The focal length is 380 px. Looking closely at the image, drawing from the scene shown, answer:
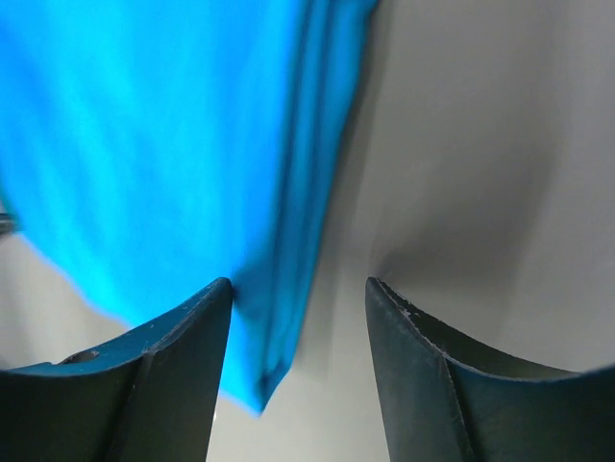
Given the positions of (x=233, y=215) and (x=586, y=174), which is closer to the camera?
(x=586, y=174)

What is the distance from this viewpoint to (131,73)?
15.7cm

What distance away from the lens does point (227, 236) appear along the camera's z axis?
152 mm

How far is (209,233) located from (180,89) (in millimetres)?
58

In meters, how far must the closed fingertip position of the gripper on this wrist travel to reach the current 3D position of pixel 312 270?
0.014

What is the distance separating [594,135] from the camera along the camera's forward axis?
0.338 feet

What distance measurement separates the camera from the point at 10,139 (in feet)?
0.728

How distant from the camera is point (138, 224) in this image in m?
0.183

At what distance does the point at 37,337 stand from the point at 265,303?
0.339m

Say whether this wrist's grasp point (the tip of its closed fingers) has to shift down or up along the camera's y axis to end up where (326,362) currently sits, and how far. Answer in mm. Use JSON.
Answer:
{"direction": "down", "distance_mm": 41}

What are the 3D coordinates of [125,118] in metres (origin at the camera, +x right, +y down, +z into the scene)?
(-0.081, -0.051, 0.167)

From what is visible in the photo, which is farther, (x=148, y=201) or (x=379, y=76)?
(x=148, y=201)

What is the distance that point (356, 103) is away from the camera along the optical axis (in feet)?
0.443

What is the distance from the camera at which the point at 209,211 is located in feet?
0.508

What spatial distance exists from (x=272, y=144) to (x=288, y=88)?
0.063 feet

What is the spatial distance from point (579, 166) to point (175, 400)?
0.124 meters

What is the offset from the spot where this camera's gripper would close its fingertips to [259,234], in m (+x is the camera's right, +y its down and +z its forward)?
(-0.014, -0.020, -0.007)

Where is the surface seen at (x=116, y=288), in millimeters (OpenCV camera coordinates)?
(-104, 30, 205)

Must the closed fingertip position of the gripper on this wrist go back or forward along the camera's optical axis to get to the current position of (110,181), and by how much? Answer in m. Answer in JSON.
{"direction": "forward", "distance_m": 0.036}

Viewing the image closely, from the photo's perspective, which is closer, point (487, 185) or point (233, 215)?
point (487, 185)

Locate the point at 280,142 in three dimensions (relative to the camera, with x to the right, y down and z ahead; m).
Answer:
(-0.009, -0.031, 0.127)

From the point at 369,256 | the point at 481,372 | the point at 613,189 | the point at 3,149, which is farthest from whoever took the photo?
the point at 3,149

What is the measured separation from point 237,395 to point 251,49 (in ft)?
0.472

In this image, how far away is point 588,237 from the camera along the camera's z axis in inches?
4.35

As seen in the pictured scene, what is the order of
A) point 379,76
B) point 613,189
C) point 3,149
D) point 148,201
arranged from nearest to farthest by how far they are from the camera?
point 613,189, point 379,76, point 148,201, point 3,149

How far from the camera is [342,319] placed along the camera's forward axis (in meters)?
0.167
